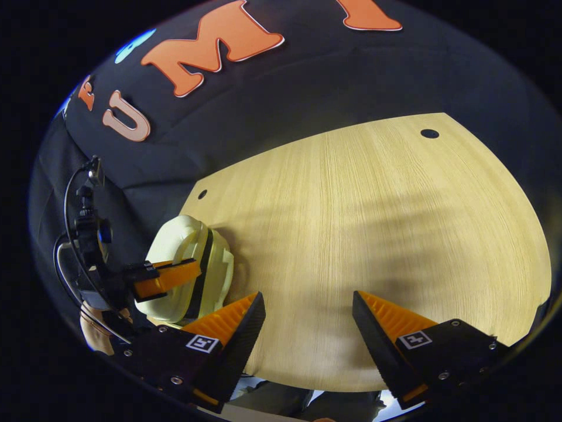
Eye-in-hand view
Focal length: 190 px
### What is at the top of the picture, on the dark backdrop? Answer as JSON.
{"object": "large letters"}

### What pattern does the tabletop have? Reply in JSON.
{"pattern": "wood grain"}

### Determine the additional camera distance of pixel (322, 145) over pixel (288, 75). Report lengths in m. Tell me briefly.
Estimated 0.198 m.

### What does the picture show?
A wide-angle view from a gripper with black and orange fingers over a light wooden table, with a pale yellow-green case on the left and dark cloth with large letters behind.

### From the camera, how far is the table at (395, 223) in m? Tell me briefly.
Depth: 0.314 m.

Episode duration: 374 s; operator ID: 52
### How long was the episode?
374 s

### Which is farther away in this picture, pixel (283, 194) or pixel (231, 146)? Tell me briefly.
Pixel (231, 146), it's more distant.

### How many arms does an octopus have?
Eight arms

